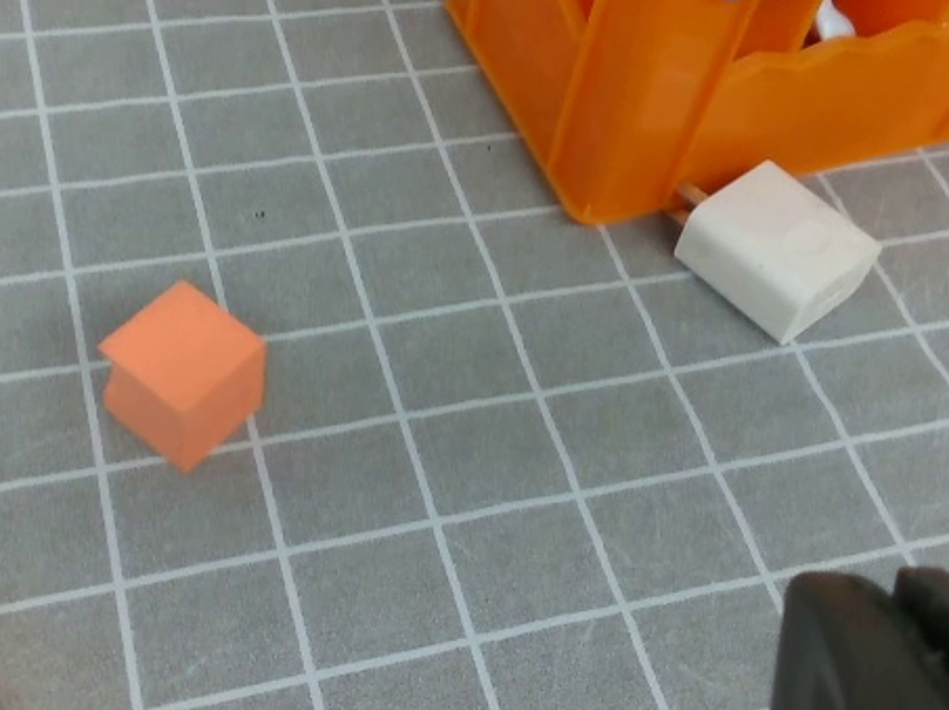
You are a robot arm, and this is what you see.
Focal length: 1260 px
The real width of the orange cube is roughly two inches.
